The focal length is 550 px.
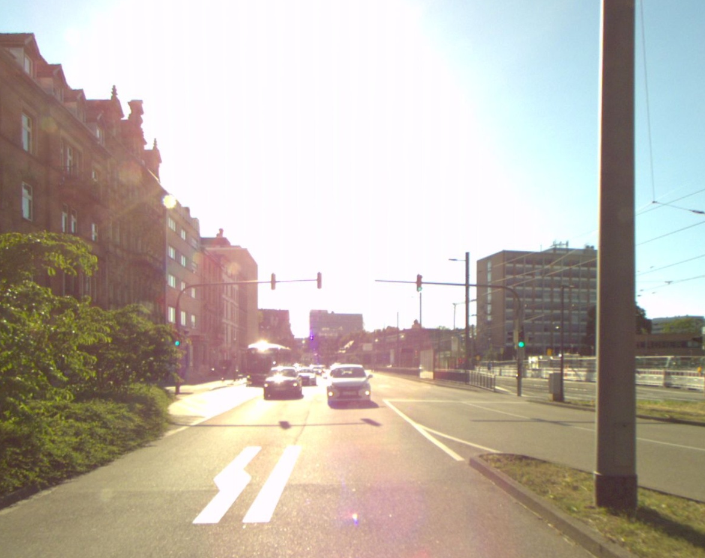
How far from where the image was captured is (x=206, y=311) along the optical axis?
65.4m

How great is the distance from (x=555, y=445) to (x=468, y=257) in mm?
28116

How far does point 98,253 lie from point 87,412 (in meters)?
25.5

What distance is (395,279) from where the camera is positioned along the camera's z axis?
2702 centimetres

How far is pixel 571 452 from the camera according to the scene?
9104mm

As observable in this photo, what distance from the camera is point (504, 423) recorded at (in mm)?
13399

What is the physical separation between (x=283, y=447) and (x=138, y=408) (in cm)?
383

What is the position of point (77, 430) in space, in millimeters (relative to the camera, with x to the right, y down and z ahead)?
(-4737, 2567, 8797)

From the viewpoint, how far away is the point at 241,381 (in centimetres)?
4138

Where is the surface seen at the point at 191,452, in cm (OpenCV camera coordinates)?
(-315, 333, 1000)

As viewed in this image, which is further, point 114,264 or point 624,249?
point 114,264

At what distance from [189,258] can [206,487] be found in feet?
180

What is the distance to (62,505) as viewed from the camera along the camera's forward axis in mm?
6148

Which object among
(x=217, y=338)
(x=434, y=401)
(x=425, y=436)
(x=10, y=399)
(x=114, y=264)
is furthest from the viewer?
(x=217, y=338)

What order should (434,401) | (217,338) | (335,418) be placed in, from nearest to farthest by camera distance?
(335,418) < (434,401) < (217,338)

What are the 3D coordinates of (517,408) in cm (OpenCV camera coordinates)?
(531, 424, 1766)

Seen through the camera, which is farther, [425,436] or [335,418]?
[335,418]

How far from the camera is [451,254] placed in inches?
1477

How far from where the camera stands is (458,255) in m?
37.4

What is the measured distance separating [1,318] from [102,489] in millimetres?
2589

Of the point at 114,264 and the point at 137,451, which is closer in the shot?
the point at 137,451

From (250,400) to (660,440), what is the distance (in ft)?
55.3

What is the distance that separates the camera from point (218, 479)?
7.57 m
